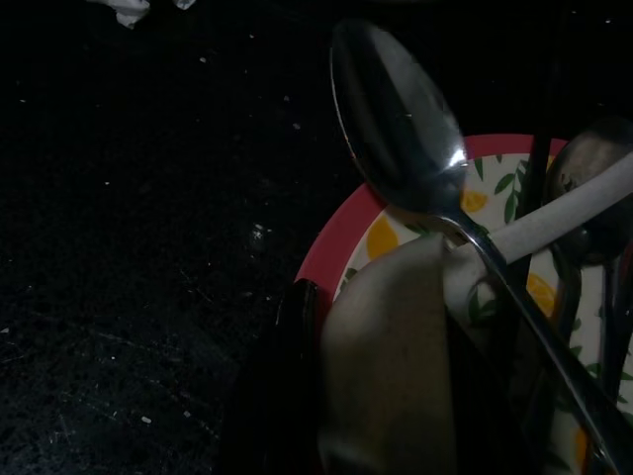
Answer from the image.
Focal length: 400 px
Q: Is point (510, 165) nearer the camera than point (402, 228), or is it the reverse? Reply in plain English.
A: Point (402, 228) is closer.
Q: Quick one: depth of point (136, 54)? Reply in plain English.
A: I'd say 0.18 m.
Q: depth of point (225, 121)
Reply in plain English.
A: It's 0.17 m away.
